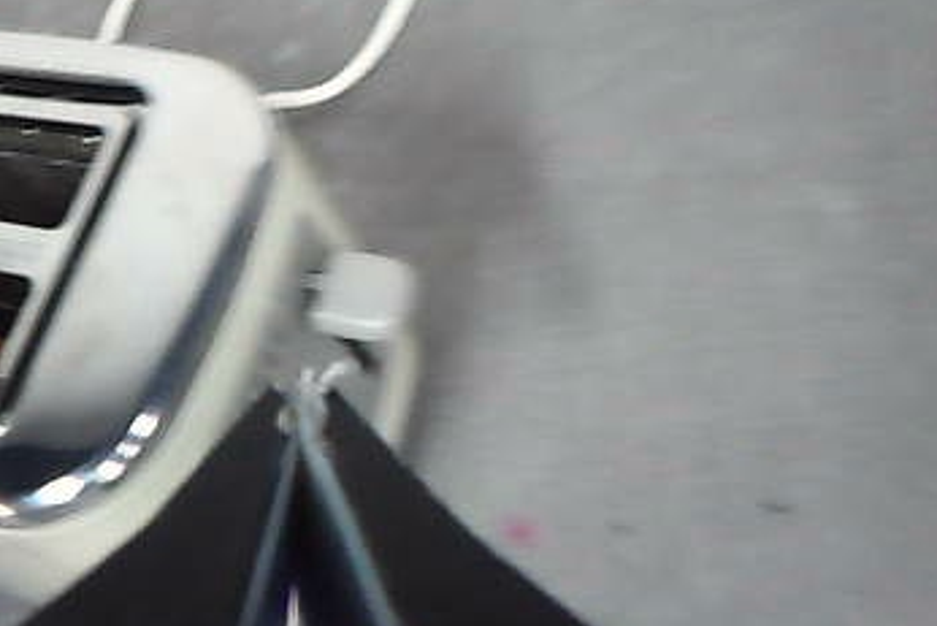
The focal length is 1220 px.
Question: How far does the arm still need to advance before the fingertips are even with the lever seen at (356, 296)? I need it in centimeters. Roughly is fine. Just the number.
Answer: 21

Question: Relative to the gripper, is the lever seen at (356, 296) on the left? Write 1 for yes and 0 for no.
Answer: 0

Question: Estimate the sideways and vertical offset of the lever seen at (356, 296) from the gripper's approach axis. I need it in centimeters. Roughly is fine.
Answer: 1 to the right, 9 down

